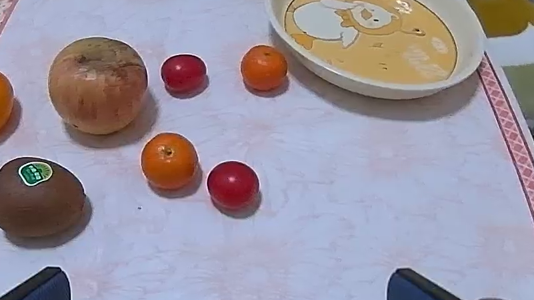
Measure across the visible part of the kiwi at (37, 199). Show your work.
Actual size ≈ 5.0 cm
Edge pixels: (37, 157), (37, 237)
Size in pixels = 237 - 157 = 80 px
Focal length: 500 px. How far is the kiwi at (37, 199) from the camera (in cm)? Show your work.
Distance from the camera = focal length × actual size / size in pixels = 500 × 5.0 / 80 = 31.2 cm
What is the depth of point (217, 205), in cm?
33.0
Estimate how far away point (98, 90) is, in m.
0.32
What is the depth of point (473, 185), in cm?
33.9
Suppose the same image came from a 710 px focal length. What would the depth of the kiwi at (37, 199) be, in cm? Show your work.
Distance from the camera = focal length × actual size / size in pixels = 710 × 5.0 / 80 = 44.4 cm
